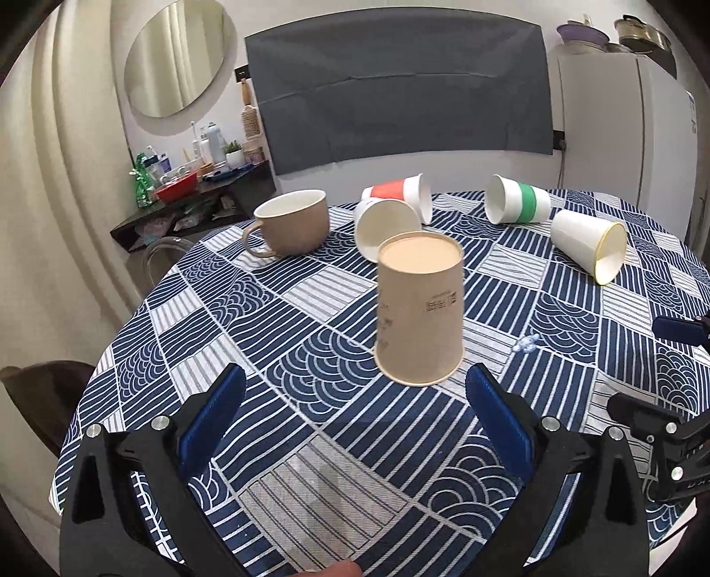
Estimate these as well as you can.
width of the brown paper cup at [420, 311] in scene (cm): 5.4
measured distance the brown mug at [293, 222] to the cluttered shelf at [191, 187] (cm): 71.4
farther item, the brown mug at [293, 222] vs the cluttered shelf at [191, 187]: cluttered shelf
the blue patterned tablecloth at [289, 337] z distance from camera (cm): 23.8
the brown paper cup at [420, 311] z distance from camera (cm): 15.0
